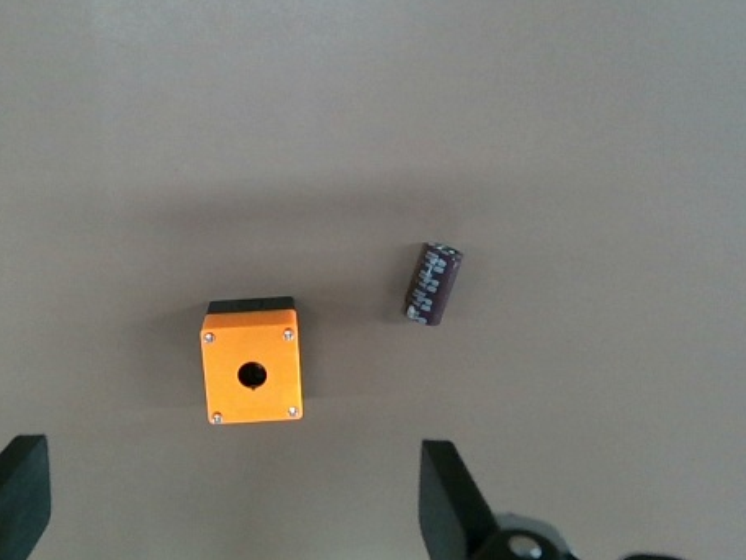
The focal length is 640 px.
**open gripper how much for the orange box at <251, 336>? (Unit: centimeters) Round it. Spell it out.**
Seven centimetres.

